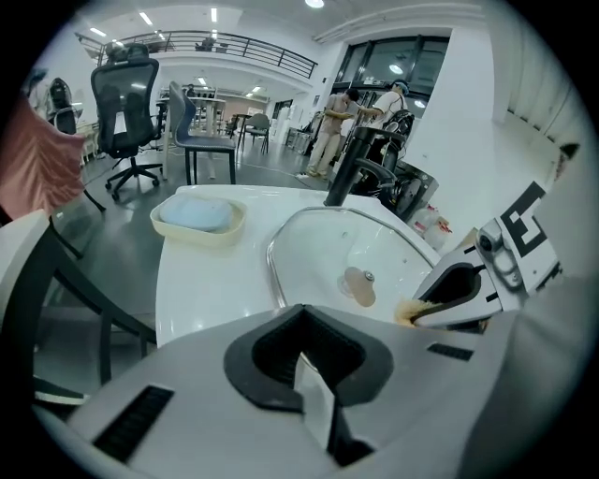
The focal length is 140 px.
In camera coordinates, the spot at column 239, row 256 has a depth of 14.1 cm.
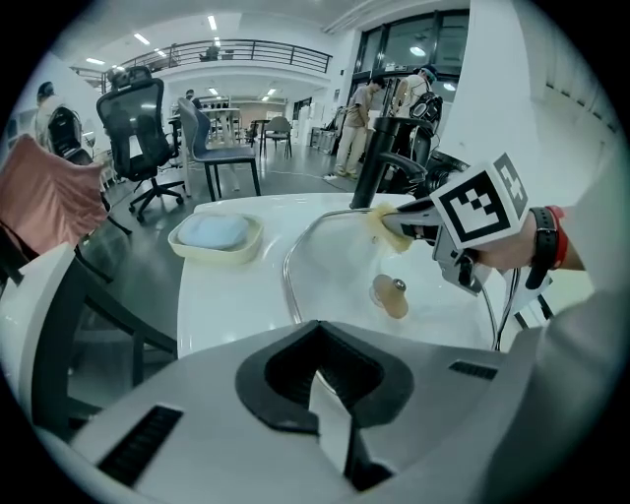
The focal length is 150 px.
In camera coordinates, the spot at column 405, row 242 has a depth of 22.6 cm.
